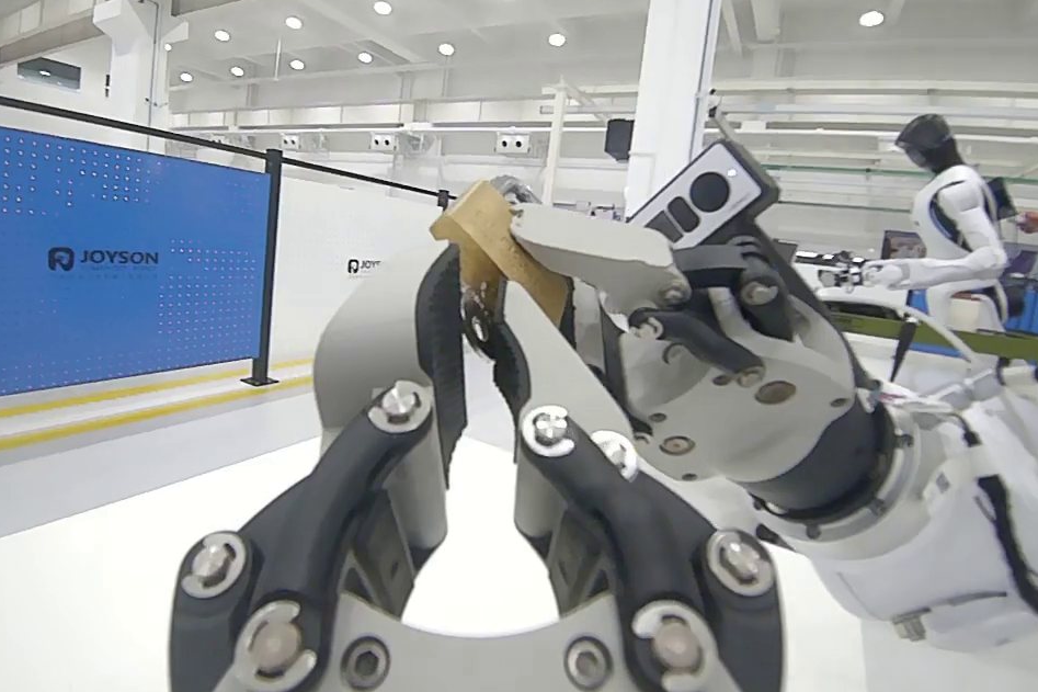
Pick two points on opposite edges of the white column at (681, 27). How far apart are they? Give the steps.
True size ≈ 76.9 cm
Endpoints: (647, 25), (717, 31)
Size in pixels = sqrt((717 - 647)^2 + (31 - 25)^2) = 70 px
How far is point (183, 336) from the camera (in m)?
2.251
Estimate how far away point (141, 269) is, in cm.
205.3
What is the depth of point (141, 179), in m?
2.003
